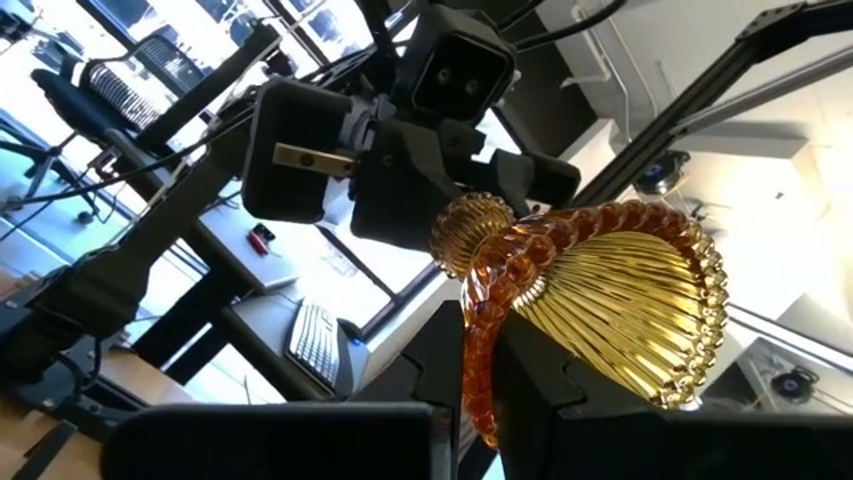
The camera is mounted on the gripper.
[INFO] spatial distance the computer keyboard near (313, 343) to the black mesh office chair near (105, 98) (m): 2.32
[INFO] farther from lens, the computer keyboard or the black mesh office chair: black mesh office chair
